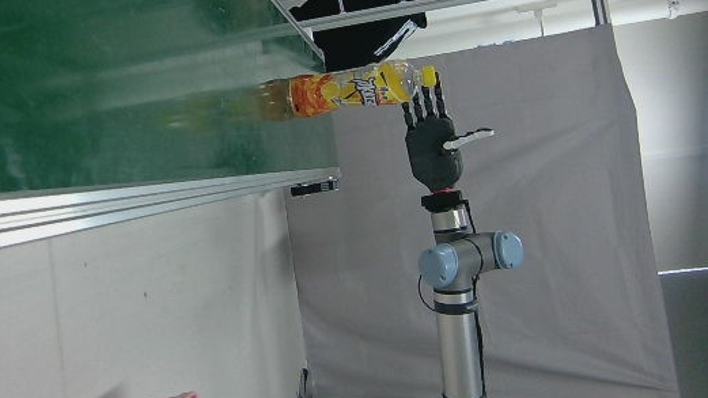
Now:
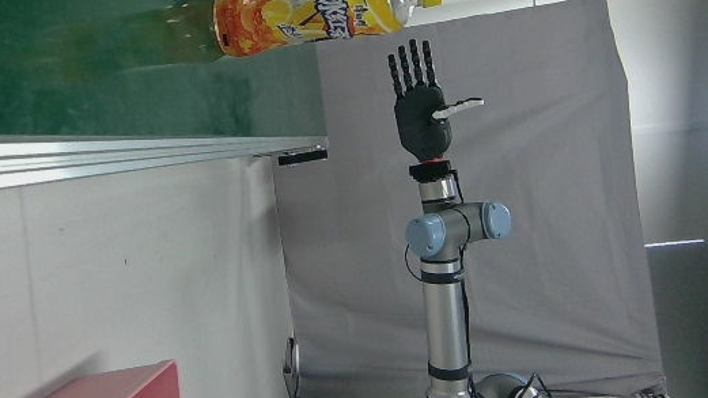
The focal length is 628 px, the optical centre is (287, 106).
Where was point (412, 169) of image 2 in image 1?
[424, 199]
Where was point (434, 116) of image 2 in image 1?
[444, 146]
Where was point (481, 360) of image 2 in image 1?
[496, 390]
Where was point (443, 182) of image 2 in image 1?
[455, 212]
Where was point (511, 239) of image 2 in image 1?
[523, 268]
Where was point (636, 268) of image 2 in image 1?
[650, 296]
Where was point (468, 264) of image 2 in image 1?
[480, 294]
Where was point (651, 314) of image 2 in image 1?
[666, 343]
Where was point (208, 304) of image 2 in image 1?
[223, 336]
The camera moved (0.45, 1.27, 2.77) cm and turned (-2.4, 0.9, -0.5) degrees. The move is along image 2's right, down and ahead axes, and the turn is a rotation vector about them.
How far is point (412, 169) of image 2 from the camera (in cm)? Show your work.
In image 1: (424, 199)
Lens distortion: small
With the camera's turn undone = (424, 199) rotated by (2.4, -0.9, 0.5) degrees = (412, 173)
Disparity in y = 173 - 169 = 4 px, too small to triangulate
Estimated depth ~ 129.9 cm
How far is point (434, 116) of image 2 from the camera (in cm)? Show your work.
In image 1: (444, 146)
Lens distortion: small
With the camera's turn undone = (444, 146) rotated by (2.4, -0.9, 0.5) degrees = (433, 121)
Disparity in y = 121 - 116 = 5 px, too small to triangulate
Estimated depth ~ 125.4 cm
